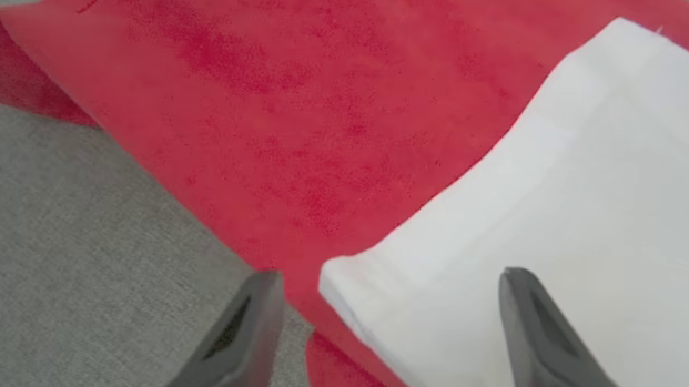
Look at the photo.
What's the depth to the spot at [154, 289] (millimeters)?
175 mm.

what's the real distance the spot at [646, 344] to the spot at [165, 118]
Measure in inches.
5.5 in.

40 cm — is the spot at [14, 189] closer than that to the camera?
Yes.

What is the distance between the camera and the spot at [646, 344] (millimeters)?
114 mm.

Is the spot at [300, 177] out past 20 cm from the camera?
No.

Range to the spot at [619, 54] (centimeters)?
15.1 cm.

